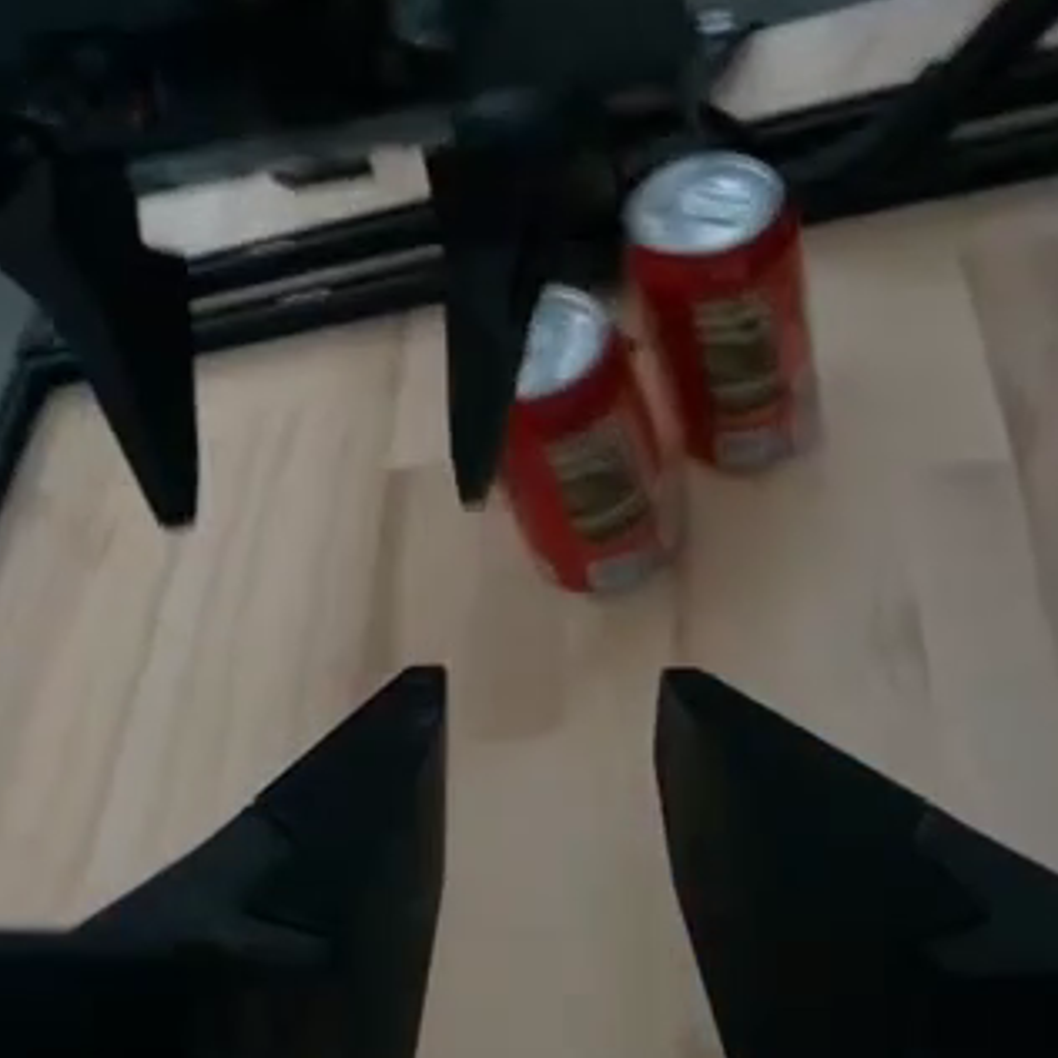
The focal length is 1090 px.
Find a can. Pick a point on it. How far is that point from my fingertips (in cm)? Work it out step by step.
Where the fingertips would meet: pixel (562, 724), depth ≈ 11.0 cm
Can: pixel (711, 222), depth ≈ 38.5 cm
Forward = object depth − fingertip depth = 38.5 − 11.0 = 27.5 cm
Right of the fingertips ≈ 7.9 cm
Down from the fingertips ≈ -13.0 cm
Distance = √(forward² + right² + down²) = √(27.5² + 7.9² + (-13.0)²) = 31.4 cm
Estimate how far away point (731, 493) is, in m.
0.463
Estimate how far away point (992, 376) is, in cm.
45.3
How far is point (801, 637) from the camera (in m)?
0.412
